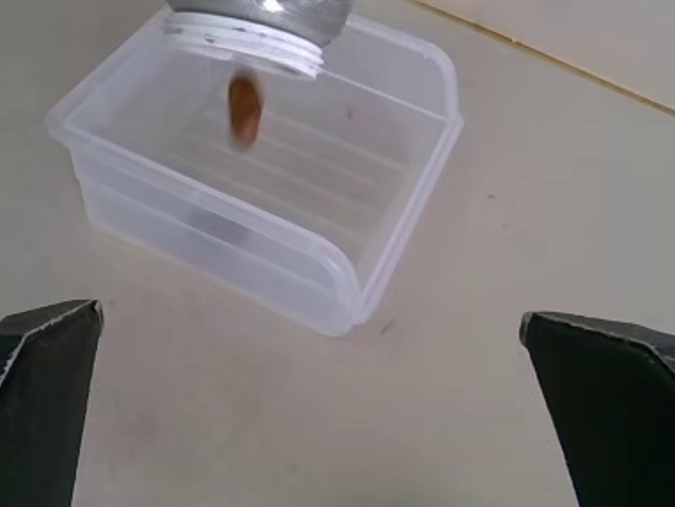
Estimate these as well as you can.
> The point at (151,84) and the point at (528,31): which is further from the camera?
The point at (528,31).
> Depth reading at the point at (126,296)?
Approx. 0.221 m.
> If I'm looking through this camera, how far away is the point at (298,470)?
Approx. 0.197 m.
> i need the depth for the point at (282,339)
Approx. 0.224 m.
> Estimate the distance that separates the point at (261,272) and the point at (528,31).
Approx. 0.215 m.
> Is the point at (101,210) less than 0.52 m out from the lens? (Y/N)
Y.
